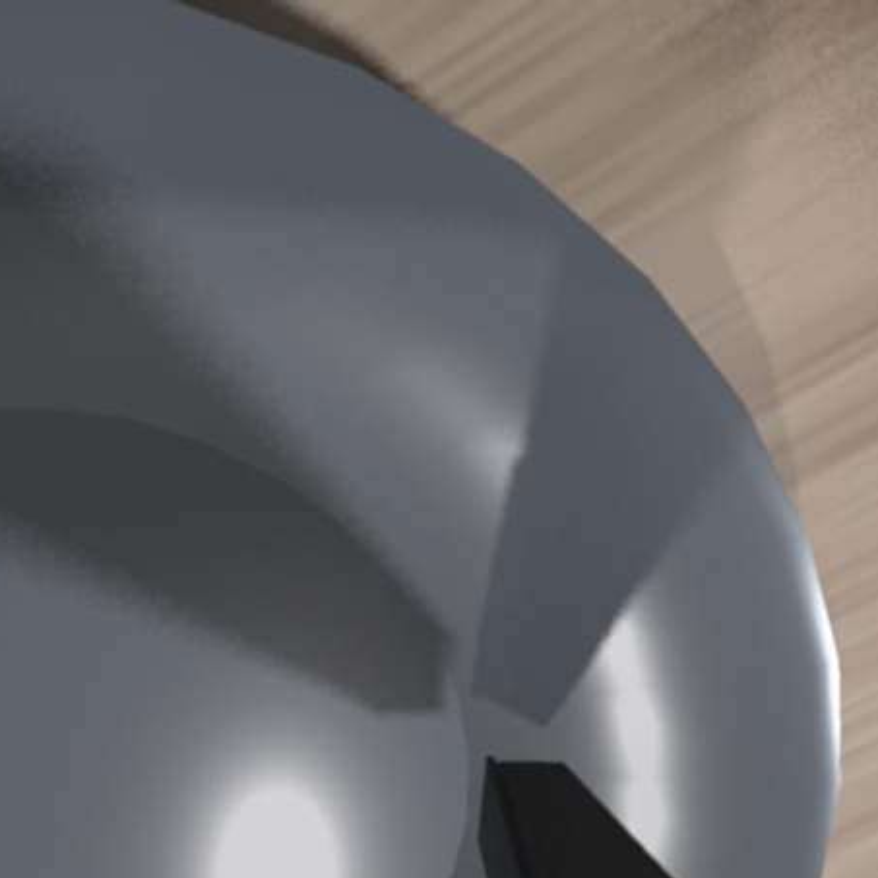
Projected onto the approach axis, the distance from the fingertips to pixel (35,857) comes to 1cm.
The three-part move needed to put the fingertips on the plate at pixel (200,495) is 1cm to the right, 3cm up and 1cm forward.
Lining up the fingers on pixel (35,857) means moving them 1cm to the left and 2cm down.
